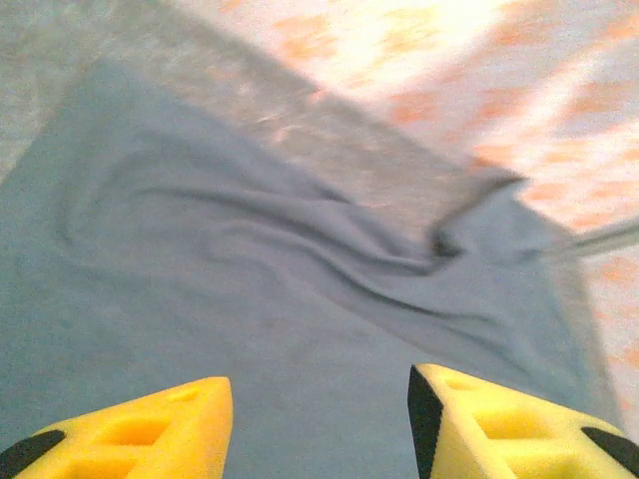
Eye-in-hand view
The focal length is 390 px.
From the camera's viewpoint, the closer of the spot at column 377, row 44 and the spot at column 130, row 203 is the spot at column 130, row 203.
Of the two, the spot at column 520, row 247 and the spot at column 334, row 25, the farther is the spot at column 520, row 247.
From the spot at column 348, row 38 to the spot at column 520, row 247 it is 0.373 m.
